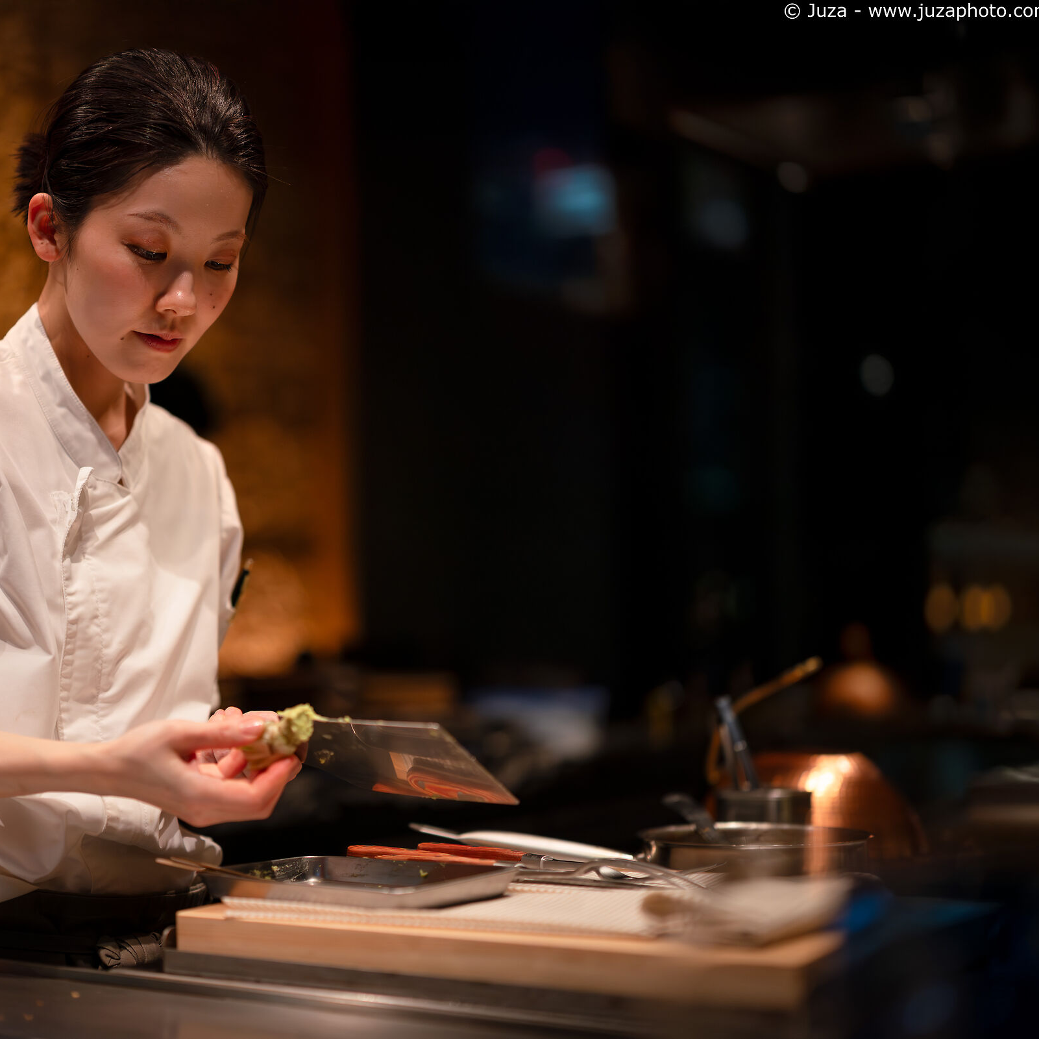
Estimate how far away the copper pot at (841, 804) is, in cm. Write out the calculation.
Edges: (780, 752), (908, 858)
Actual size ≈ 15.3 cm
Size in the image = sqrt((908 - 780)^2 + (858 - 752)^2) = 166 px
Focal length ≈ 2160 px
Distance = focal length * actual size / size in the image = 2160 * 15.3 / 166 = 199.1 cm
